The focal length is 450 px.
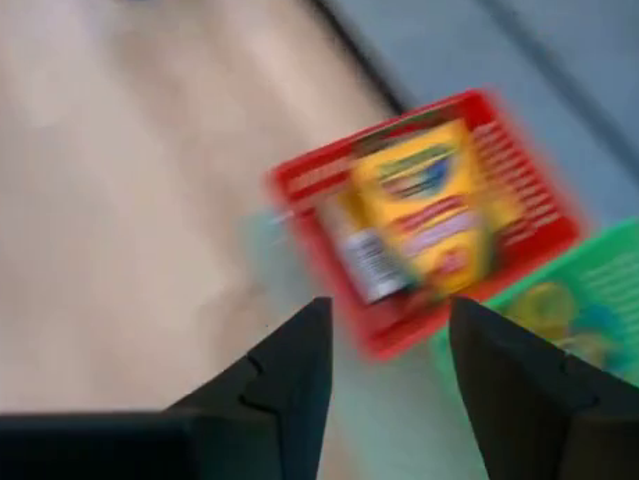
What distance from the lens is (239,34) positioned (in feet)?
1.744

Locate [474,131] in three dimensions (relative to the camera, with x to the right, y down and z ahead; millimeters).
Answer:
(116, -81, 328)

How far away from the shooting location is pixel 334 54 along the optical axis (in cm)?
53.8

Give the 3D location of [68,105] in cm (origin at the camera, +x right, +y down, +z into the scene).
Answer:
(-25.0, -13.5, 47.2)

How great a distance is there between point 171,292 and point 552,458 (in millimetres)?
391

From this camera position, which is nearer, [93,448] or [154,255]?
[93,448]

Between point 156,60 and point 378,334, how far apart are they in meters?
0.405

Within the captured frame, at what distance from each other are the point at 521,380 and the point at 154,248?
0.404m

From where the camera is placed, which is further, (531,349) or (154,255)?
(154,255)

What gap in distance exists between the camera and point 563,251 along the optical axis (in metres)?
0.299

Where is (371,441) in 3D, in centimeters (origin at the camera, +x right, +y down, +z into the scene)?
(4.5, 17.4, 38.5)

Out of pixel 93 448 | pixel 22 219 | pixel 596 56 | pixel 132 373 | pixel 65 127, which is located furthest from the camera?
pixel 596 56

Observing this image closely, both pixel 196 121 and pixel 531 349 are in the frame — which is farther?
pixel 196 121

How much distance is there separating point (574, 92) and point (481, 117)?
126.0 cm

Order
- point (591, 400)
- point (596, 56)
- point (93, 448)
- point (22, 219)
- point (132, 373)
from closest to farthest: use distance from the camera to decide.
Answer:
point (93, 448) < point (591, 400) < point (132, 373) < point (22, 219) < point (596, 56)

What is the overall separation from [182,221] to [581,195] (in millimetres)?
1128

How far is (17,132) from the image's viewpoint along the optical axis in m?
0.455

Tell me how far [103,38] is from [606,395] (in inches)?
22.69

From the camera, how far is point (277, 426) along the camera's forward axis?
57 mm

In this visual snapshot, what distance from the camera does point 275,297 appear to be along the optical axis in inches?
16.69

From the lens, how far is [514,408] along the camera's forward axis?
7.1 cm

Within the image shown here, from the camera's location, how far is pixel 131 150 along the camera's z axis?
0.462 m

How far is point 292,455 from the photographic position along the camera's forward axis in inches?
2.54
